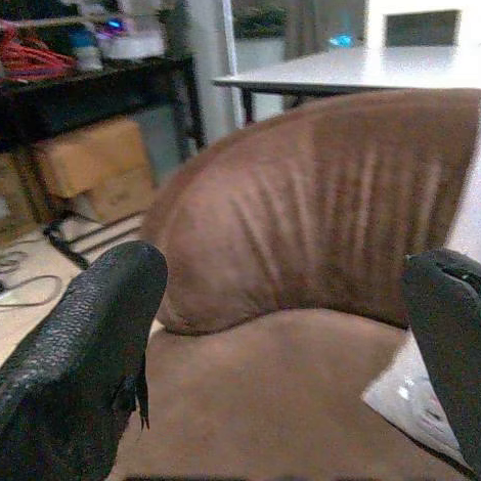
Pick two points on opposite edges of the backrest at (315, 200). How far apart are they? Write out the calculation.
True size ≈ 36.6 cm
Edge pixels: (312, 105), (319, 306)
Apparent size = √((319 - 312)² + (306 - 105)²) = 201 px
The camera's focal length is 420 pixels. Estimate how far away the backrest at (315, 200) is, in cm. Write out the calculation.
Depth = focal length × true size / apparent size = 420 × 36.6 / 201 = 76.5 cm
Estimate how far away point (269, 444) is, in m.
0.518
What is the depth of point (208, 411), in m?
0.570
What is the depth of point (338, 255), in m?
0.721
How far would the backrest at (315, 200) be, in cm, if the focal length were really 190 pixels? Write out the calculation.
Depth = focal length × true size / apparent size = 190 × 36.6 / 201 = 34.6 cm
